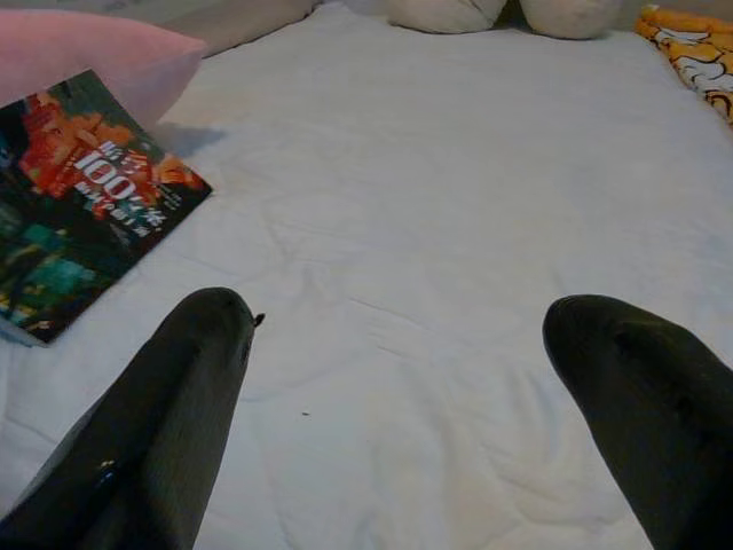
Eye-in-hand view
Query: What is the distance between the camera and the spot at (400, 127)? Use cm. A rough figure will do.
Result: About 59 cm.
Query: How far is the spot at (280, 311) from me, looking through this camera? Use cm. A rough figure will do.
Result: About 32 cm.
Query: Give me the range from the camera to the spot at (690, 24). Use cm. A rough figure will do.
Result: About 98 cm.
